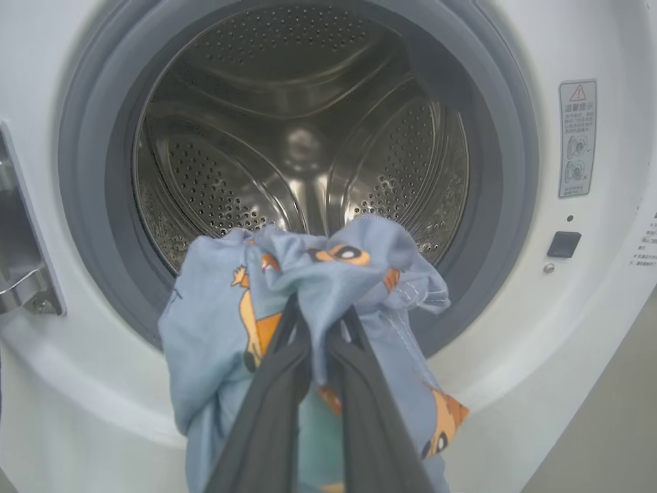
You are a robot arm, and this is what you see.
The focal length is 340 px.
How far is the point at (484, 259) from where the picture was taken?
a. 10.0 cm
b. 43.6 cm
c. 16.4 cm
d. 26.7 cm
d. 26.7 cm

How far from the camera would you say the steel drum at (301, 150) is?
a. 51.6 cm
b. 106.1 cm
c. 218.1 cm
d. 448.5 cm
a. 51.6 cm

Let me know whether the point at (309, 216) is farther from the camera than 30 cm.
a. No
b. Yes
b. Yes

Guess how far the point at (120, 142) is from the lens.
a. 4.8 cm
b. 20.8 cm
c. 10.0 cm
b. 20.8 cm

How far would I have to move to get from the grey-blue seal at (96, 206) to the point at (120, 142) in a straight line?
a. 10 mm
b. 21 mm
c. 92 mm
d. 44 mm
d. 44 mm

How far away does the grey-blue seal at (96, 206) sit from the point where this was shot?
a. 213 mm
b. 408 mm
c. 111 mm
a. 213 mm

